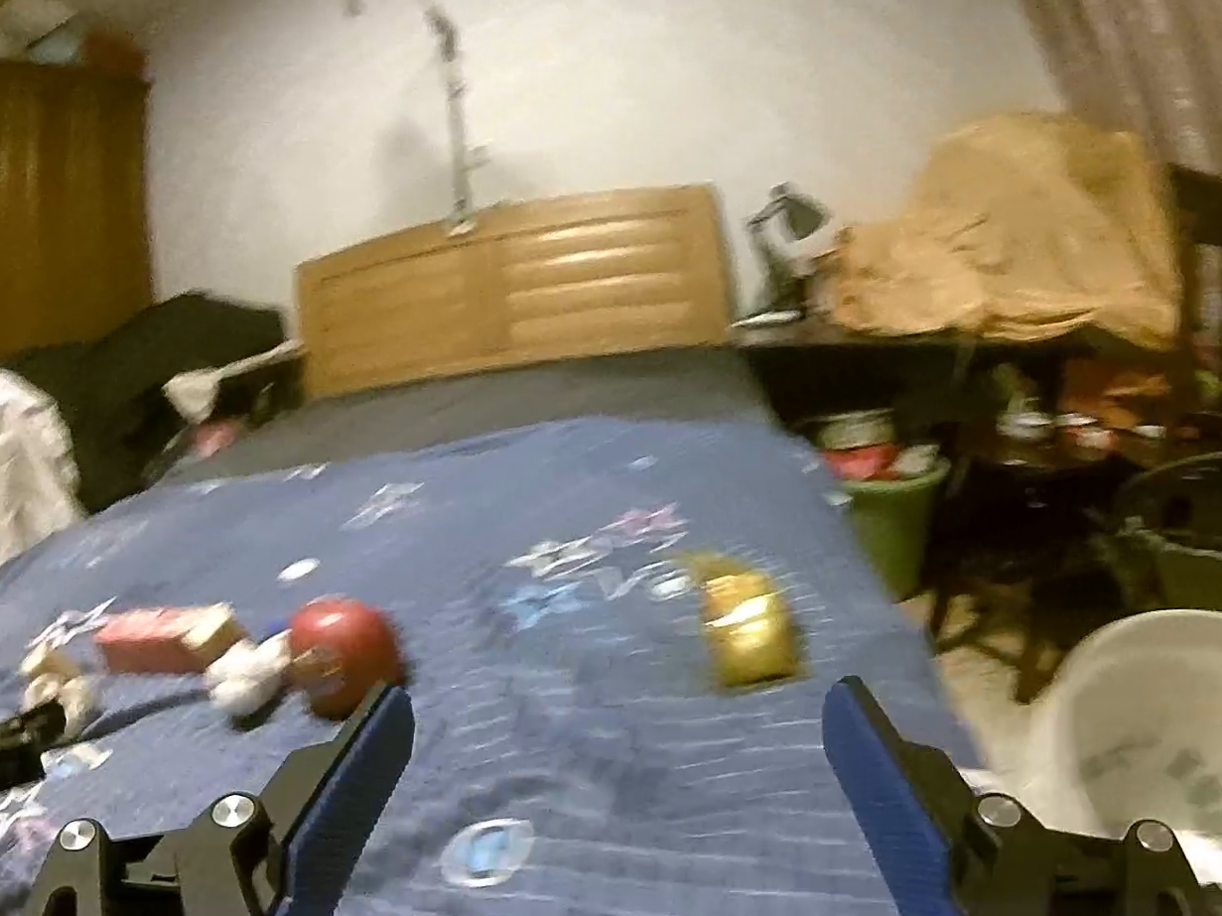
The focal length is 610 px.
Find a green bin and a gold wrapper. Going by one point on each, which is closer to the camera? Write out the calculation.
Green bin: at (902, 505), depth: about 120.3 cm
Gold wrapper: at (748, 629), depth: about 30.6 cm
Compare the depths: 30.6 < 120.3
Answer: gold wrapper
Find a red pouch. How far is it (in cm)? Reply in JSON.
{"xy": [346, 644], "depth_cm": 32.0}
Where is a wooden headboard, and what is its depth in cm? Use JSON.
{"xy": [510, 287], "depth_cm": 186.6}
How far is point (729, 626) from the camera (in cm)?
31.3
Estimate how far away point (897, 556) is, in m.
1.26
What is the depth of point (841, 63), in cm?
152.5
